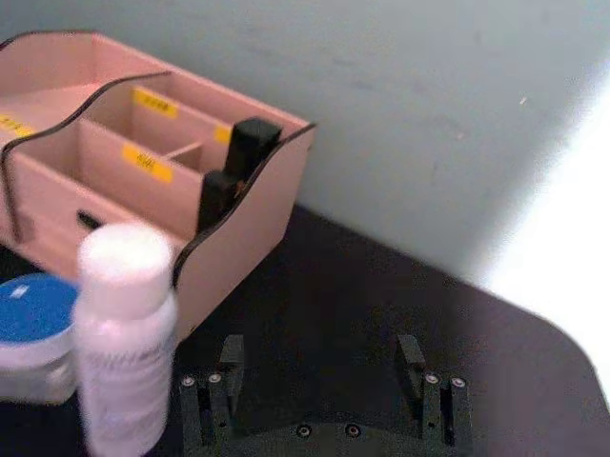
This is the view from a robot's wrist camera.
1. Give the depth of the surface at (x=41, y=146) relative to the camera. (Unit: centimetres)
Approximately 28.9 centimetres
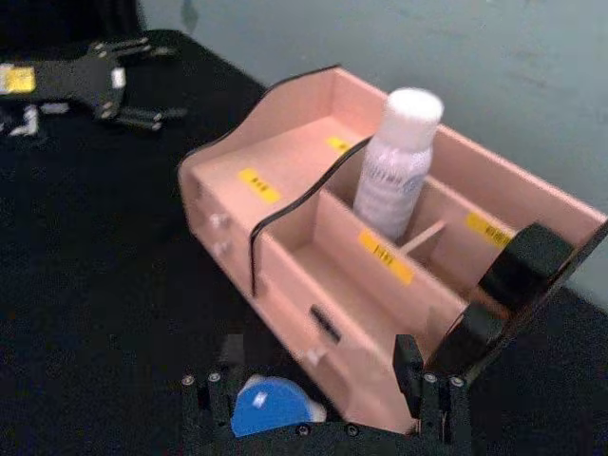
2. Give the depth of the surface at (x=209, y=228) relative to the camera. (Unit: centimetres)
Approximately 38.0 centimetres
